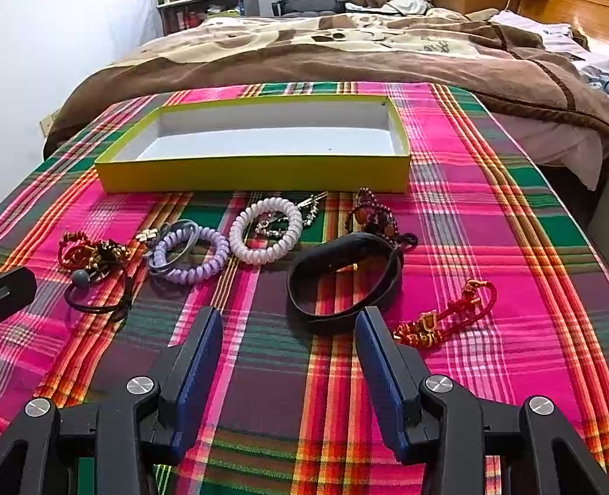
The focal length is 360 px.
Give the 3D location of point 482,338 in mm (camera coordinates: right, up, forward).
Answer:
(96, -50, 172)

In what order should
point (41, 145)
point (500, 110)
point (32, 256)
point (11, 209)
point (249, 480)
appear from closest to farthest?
point (249, 480) < point (32, 256) < point (11, 209) < point (500, 110) < point (41, 145)

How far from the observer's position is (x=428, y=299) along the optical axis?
0.647ft

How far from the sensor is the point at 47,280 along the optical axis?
0.721 ft

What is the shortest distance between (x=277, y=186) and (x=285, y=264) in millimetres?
84

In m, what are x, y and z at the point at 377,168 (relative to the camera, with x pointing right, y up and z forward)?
(0.056, 0.059, 0.264)

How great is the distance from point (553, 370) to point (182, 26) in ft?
10.086

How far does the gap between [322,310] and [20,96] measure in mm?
1782

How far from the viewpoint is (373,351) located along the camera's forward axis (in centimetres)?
9.7

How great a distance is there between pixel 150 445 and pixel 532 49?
155.1 centimetres

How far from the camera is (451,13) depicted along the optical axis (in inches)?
53.17

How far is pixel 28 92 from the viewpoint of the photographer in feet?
3.932

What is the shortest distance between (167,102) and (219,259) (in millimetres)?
407

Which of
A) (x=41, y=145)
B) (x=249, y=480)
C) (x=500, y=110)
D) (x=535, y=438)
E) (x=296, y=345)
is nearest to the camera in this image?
(x=535, y=438)

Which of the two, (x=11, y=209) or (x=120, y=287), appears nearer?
(x=120, y=287)

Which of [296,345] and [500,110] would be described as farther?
[500,110]

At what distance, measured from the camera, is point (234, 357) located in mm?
175

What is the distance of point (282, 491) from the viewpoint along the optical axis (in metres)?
0.122

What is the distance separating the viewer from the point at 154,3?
6.931 ft

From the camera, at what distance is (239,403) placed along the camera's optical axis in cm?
15.5

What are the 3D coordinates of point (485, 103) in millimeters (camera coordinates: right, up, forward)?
(441, 338, 733)

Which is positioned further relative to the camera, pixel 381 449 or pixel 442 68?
pixel 442 68

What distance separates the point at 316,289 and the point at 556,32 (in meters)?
1.829
